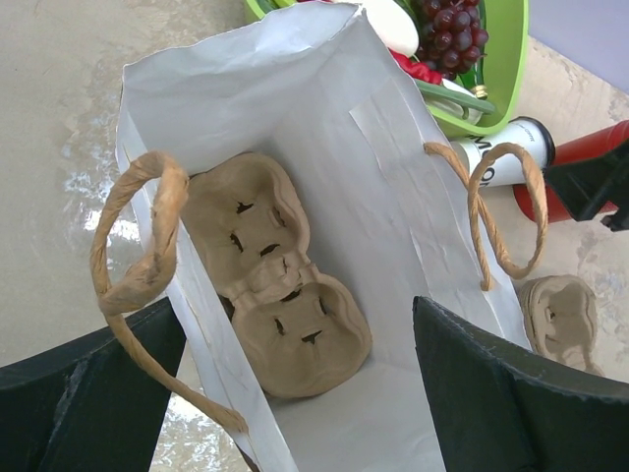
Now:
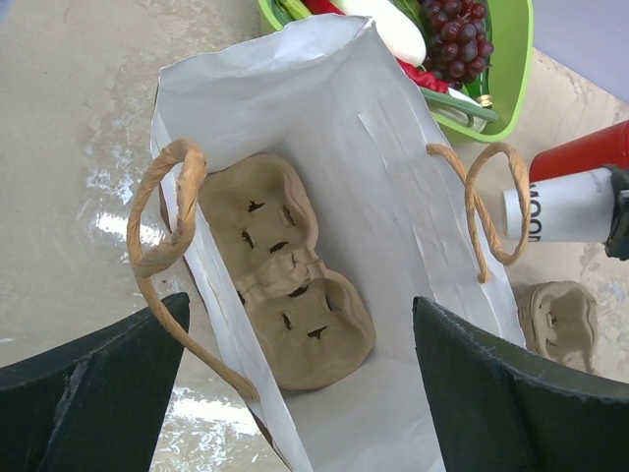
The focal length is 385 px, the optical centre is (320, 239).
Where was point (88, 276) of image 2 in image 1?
[70, 285]
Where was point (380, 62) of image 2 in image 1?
[372, 54]
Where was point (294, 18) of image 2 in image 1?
[279, 6]
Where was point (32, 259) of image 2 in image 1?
[9, 268]
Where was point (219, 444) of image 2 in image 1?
[213, 455]
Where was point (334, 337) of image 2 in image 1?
[329, 342]
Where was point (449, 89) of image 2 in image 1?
[443, 80]
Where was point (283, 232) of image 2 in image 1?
[274, 234]
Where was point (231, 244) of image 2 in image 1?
[219, 248]
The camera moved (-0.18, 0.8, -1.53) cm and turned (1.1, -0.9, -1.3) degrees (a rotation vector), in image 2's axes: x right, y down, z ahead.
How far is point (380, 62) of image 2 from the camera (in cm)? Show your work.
Match in image 1: (372, 54)
Lens distortion: small
Corrected for the turn = (372, 54) rotated by (-1.1, 0.9, 1.3) degrees = (382, 64)
Parallax in x = 382 - 380 = 2 px, too small to triangulate
Estimated depth: about 20.0 cm
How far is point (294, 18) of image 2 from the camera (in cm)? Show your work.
Match in image 1: (279, 6)
Lens distortion: small
Corrected for the turn = (279, 6) rotated by (-1.1, 0.9, 1.3) degrees = (291, 16)
Parallax in x = 291 - 294 = -3 px, too small to triangulate
Estimated depth: about 41.8 cm
